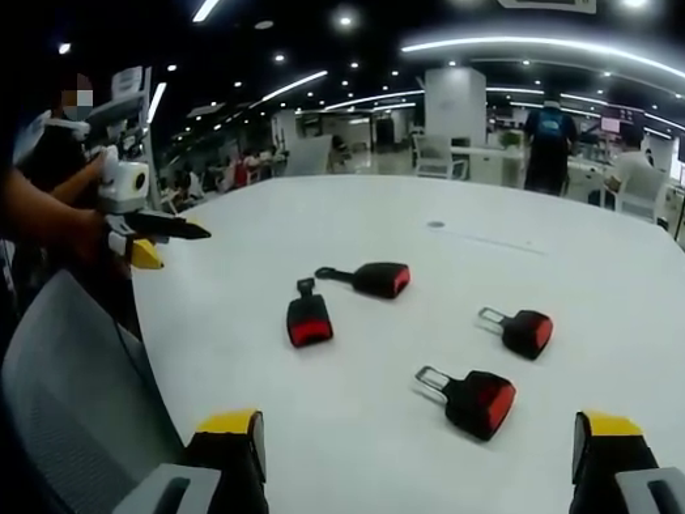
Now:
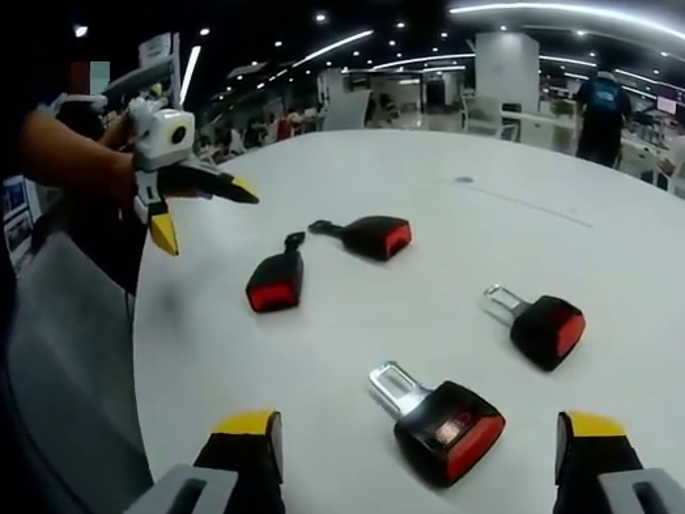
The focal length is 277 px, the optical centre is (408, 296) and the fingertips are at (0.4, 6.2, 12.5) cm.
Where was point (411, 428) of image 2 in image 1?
[459, 401]
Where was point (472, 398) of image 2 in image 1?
[492, 376]
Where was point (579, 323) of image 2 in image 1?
[548, 325]
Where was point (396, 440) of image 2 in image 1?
[446, 415]
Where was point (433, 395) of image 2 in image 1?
[467, 379]
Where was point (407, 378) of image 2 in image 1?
[441, 375]
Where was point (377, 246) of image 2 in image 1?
[385, 287]
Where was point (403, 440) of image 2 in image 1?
[453, 413]
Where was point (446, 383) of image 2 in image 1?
[472, 373]
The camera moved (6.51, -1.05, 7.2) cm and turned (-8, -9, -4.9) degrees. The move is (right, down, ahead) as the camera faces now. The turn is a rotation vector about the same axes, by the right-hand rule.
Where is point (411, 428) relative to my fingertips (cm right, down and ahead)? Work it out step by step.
Match in image 1: (459, 401)
Lens distortion: small
With the camera's turn undone = (459, 401) rotated by (8, 9, 4.9) degrees = (495, 368)
Shift in x = 495 - 411 = 84 px
Pixels from centre = 495 - 408 = 87 px
Depth = (focal length * move right - pixels from centre * move ahead) / shift = (277 * 6.51 - 87 * 7.2) / 84 = (1803.27 - 626.4) / 84 = 1176.87 / 84 = 14.0 cm
Right of the camera: about 0.1 cm
Down from the camera: about 7.3 cm
Offset = (right, down, depth) - fingertips = (0.1, 7.3, 14.0) - (0.4, 6.2, 12.5) = (-0.3, 1.1, 1.5) cm
Would the fingertips close on that exact spot? maybe
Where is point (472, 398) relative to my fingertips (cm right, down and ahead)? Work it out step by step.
Match in image 1: (492, 376)
Lens distortion: small
With the camera's turn undone = (492, 376) rotated by (8, 9, 4.9) degrees = (533, 348)
Shift in x = 533 - 472 = 61 px
Pixels from centre = 533 - 408 = 125 px
Depth = (focal length * move right - pixels from centre * move ahead) / shift = (277 * 6.51 - 125 * 7.2) / 61 = (1803.27 - 900) / 61 = 903.27 / 61 = 14.8 cm
Right of the camera: about 3.6 cm
Down from the camera: about 5.8 cm
Offset = (right, down, depth) - fingertips = (3.6, 5.8, 14.8) - (0.4, 6.2, 12.5) = (3.2, -0.4, 2.3) cm
Would the fingertips close on that exact spot? no
